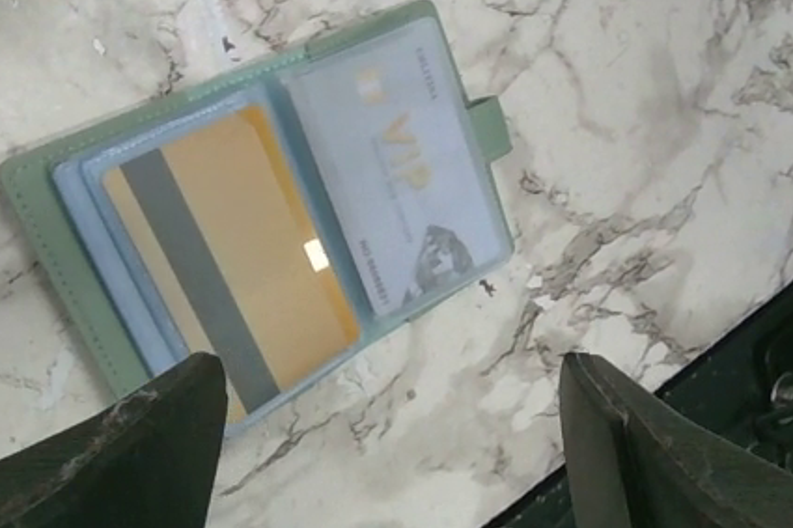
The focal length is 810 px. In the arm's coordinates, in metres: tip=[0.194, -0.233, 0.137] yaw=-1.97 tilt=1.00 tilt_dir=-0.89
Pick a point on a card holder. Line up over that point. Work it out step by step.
Card holder: at (265, 213)
Going straight down, the gripper lands at: (184, 321)
Error right in the image ≈ 0.026 m
Error up in the image ≈ 0.031 m
Image right, in the arm's axes = (cos(yaw), sin(yaw)) = (cos(-1.97), sin(-1.97)) = (-0.389, -0.921)
Image up, in the arm's axes = (-sin(yaw), cos(yaw)) = (0.921, -0.389)
Move = error right * image right + error up * image up = 0.026 * (-0.389, -0.921) + 0.031 * (0.921, -0.389) = (0.018, -0.036) m
New position = tip + move = (0.194, -0.233) + (0.018, -0.036) = (0.212, -0.269) m
Length of the move = sqrt(0.018^2 + (-0.036)^2) = 0.040 m
Lined up already (within 0.02 m)? 0.040 >= 0.02, so no
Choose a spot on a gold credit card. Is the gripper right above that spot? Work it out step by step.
Gold credit card: at (204, 194)
Going straight down, the gripper lands at: (184, 321)
Error right in the image ≈ 0.006 m
Error up in the image ≈ 0.037 m
Image right, in the arm's axes = (cos(yaw), sin(yaw)) = (cos(-1.97), sin(-1.97)) = (-0.389, -0.921)
Image up, in the arm's axes = (-sin(yaw), cos(yaw)) = (0.921, -0.389)
Move = error right * image right + error up * image up = 0.006 * (-0.389, -0.921) + 0.037 * (0.921, -0.389) = (0.032, -0.020) m
New position = tip + move = (0.194, -0.233) + (0.032, -0.020) = (0.226, -0.253) m
Length of the move = sqrt(0.032^2 + (-0.020)^2) = 0.038 m
Lined up (within 0.02 m)? 0.038 >= 0.02, so no
